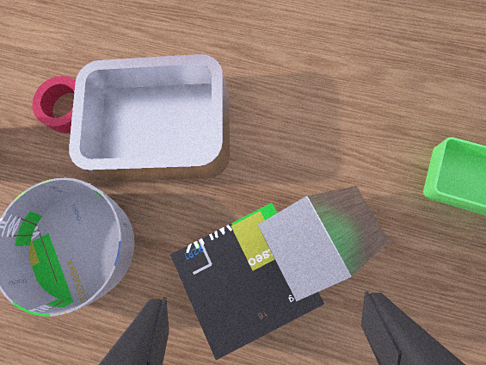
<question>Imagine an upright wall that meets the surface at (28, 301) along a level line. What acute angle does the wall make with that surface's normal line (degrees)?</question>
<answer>84°</answer>
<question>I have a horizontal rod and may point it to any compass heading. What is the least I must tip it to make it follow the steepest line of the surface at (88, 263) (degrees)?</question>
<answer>0°</answer>
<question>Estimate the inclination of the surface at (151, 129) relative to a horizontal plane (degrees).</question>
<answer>0°</answer>
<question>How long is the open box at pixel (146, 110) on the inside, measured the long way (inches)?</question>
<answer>4.1 inches</answer>
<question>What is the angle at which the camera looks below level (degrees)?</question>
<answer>77°</answer>
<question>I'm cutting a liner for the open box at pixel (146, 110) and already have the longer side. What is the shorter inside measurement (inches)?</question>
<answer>3.0 inches</answer>
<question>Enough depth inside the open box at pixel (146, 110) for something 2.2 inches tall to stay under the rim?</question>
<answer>No</answer>
